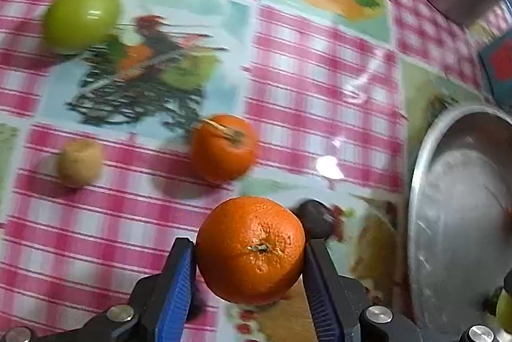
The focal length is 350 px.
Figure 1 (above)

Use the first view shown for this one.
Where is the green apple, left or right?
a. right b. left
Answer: b
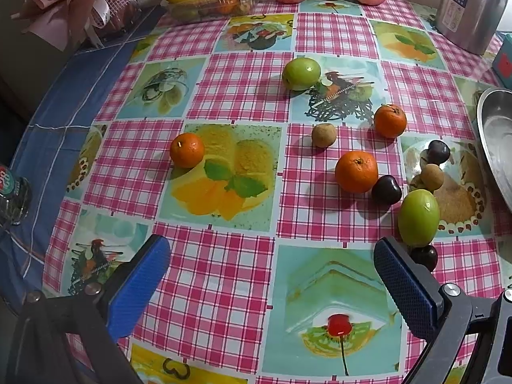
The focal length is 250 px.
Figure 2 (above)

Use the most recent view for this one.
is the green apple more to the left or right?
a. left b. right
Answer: b
